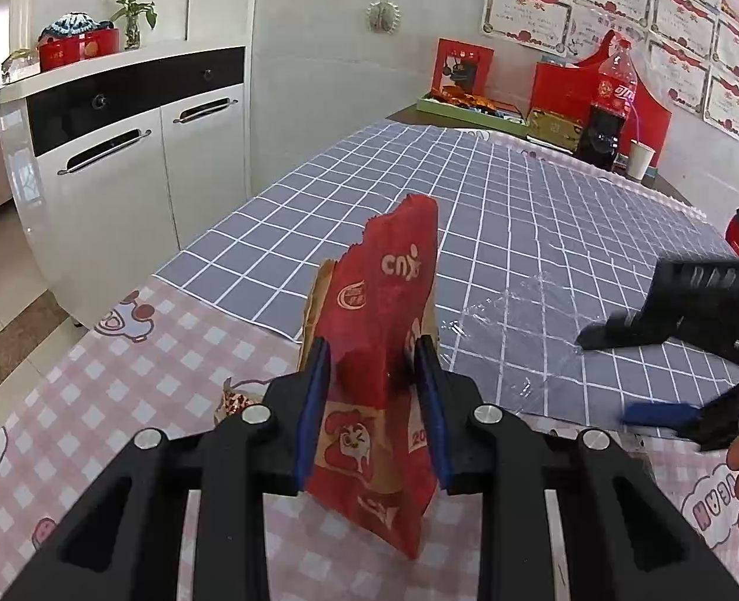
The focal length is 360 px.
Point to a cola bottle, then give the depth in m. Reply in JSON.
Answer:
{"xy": [613, 96], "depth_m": 0.578}

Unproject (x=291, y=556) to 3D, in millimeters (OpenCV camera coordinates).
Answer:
(-34, 114, 128)

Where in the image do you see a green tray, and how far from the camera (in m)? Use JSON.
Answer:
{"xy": [463, 113], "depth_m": 0.759}

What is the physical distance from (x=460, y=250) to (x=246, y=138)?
48.05 inches

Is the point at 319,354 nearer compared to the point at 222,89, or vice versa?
the point at 319,354

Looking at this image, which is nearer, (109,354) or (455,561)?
(455,561)

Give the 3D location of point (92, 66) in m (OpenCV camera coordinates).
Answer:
(-0.671, -0.524, 0.533)

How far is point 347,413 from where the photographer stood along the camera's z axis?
11.9 cm

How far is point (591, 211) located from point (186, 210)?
1158 mm

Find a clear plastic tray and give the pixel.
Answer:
[512, 328]

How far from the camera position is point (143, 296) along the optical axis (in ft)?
0.75

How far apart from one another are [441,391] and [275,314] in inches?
6.74

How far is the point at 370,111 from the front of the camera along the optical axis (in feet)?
3.57

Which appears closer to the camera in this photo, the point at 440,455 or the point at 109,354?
the point at 440,455

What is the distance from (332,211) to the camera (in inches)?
13.89

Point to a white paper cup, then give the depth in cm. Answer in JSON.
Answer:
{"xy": [639, 158], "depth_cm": 65.5}

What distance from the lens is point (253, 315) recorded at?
234mm

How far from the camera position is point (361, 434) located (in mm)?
115

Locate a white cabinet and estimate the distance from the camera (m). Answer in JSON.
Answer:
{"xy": [135, 169], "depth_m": 0.818}

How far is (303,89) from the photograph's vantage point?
1.10 meters

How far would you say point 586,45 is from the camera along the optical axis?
0.73 metres

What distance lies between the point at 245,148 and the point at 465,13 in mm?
942
